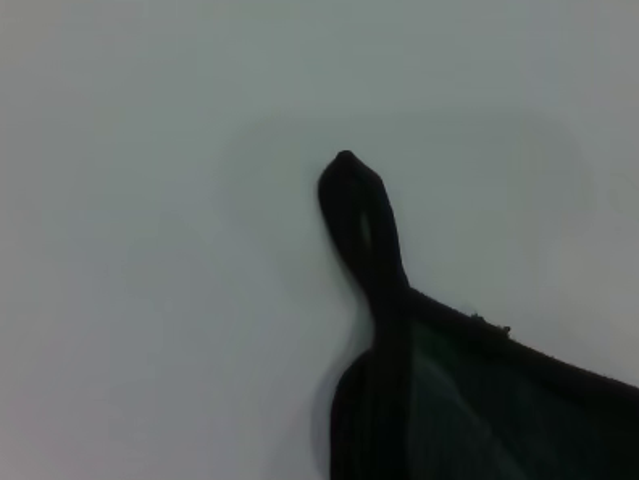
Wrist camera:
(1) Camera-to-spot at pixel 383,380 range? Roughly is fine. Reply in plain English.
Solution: The z-distance from the camera to the spot at pixel 383,380 is 22 cm.
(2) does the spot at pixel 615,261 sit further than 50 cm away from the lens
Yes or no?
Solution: no
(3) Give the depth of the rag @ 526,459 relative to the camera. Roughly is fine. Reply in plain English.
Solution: The range from the camera to the rag @ 526,459 is 22 cm.
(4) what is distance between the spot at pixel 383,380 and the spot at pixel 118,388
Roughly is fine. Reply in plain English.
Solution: From the spot at pixel 383,380 to the spot at pixel 118,388 it is 6 cm.
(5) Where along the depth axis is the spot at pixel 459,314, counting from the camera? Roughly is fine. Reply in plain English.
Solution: The distance from the camera to the spot at pixel 459,314 is 24 cm.
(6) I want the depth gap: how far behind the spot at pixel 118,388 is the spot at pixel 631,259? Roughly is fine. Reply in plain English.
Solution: The depth of the spot at pixel 631,259 exceeds that of the spot at pixel 118,388 by 5 cm.
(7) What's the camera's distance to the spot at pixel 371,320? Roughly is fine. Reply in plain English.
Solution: The scene depth at the spot at pixel 371,320 is 24 cm.
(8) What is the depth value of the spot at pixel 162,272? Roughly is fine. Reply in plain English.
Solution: From the lens, the spot at pixel 162,272 is about 24 cm away.
